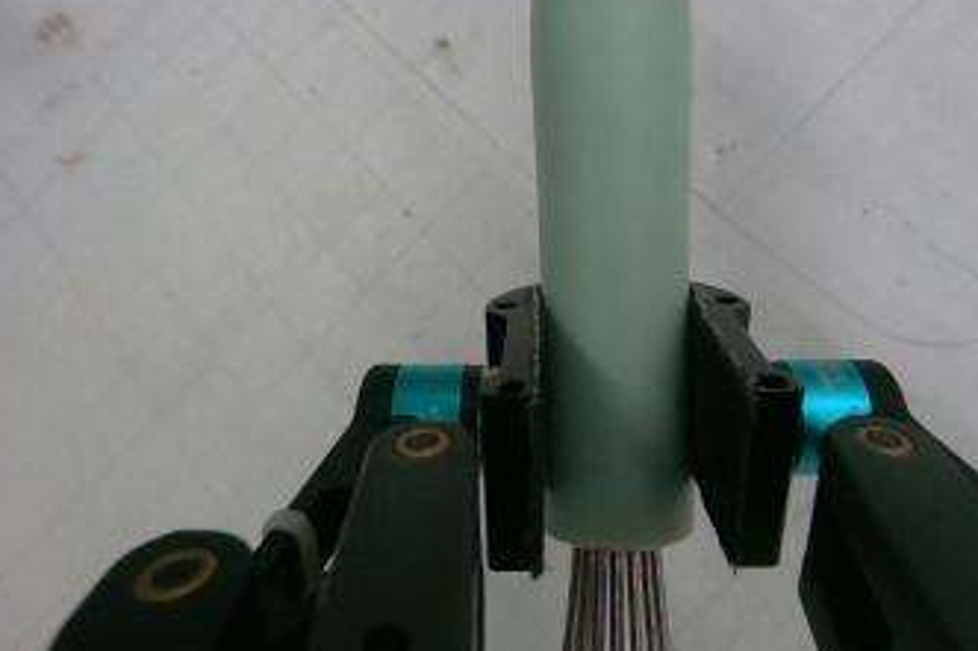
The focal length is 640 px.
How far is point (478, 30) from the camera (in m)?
0.187
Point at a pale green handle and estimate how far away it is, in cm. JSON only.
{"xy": [611, 92], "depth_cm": 9.0}
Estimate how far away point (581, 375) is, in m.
0.094
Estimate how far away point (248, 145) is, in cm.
20.0
